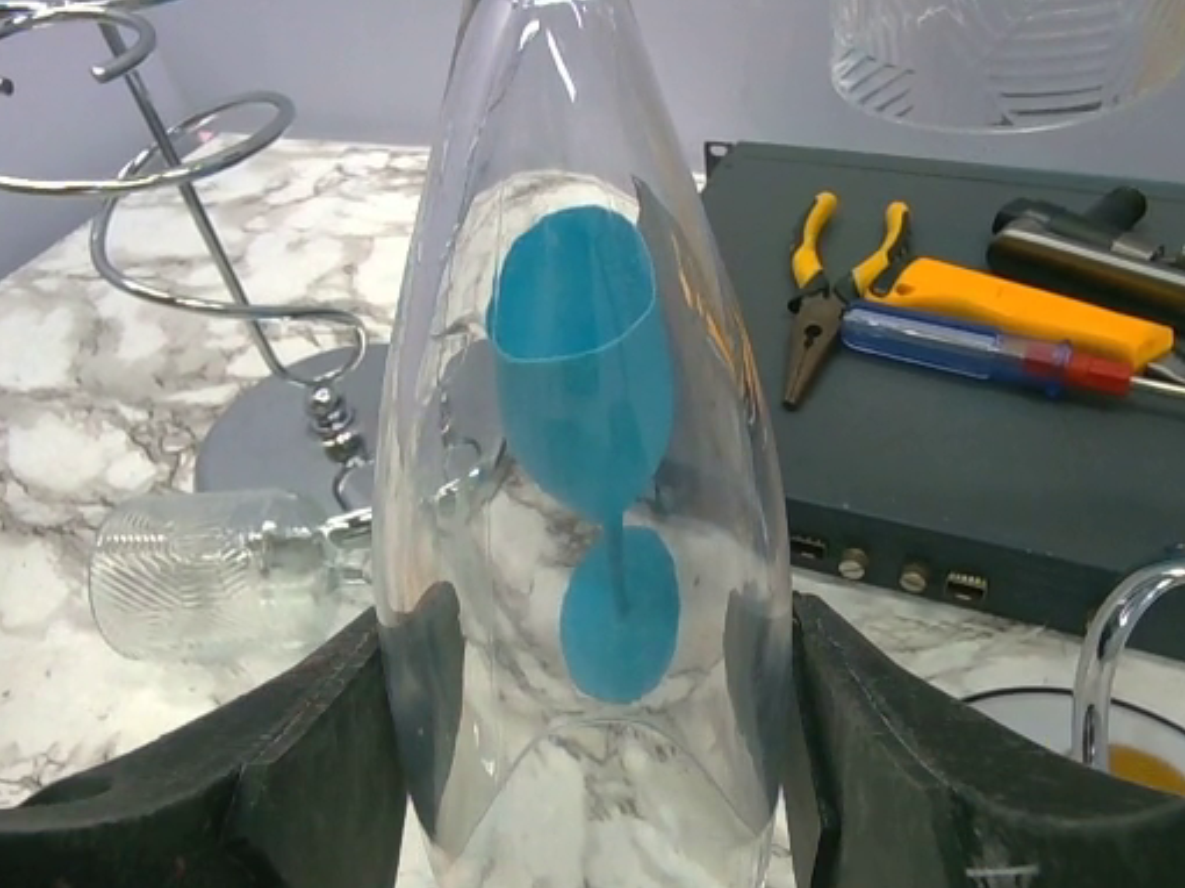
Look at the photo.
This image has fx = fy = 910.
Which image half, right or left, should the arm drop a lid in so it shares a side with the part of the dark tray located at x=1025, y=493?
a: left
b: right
b: right
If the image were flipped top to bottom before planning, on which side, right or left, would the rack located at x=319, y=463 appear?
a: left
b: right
a: left
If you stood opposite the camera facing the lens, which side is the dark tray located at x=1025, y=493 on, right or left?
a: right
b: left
b: left
